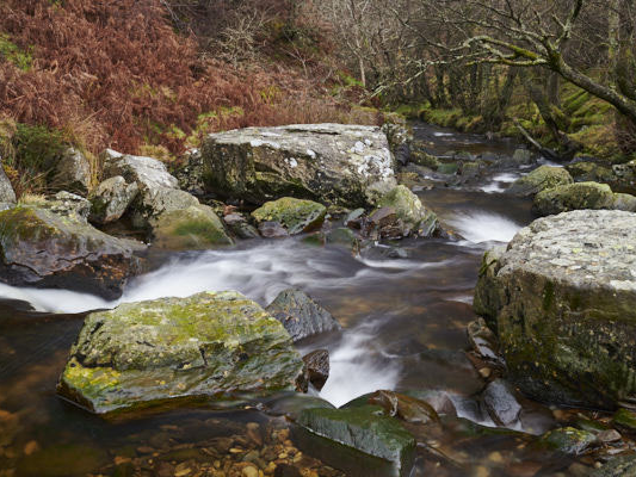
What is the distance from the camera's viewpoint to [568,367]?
322 cm

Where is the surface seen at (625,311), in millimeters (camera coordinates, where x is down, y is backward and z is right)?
(470, -2971, 1974)

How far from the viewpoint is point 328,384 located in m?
4.01

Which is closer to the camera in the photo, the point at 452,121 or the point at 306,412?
the point at 306,412

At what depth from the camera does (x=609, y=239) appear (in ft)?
12.2

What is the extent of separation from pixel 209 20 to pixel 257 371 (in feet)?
48.0

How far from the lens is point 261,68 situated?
14903 mm

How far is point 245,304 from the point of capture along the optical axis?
13.0 feet

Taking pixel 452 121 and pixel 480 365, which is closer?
pixel 480 365

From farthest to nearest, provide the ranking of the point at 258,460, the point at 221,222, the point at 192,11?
the point at 192,11
the point at 221,222
the point at 258,460

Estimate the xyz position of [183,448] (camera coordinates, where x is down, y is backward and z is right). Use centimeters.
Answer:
(126, -278, -81)

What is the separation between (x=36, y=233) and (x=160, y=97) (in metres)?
6.67

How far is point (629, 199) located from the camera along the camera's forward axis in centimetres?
815

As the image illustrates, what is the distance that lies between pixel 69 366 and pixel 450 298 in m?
4.14

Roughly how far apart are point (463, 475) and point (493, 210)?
790 cm

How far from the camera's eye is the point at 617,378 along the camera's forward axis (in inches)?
121

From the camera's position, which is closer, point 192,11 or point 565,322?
point 565,322

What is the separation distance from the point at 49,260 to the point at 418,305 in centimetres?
424

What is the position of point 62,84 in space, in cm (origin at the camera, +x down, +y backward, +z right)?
(-306, -917, -506)

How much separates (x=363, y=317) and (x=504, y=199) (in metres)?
6.76

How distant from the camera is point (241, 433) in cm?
294

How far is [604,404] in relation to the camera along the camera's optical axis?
127 inches

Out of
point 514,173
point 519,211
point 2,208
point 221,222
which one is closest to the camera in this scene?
point 2,208
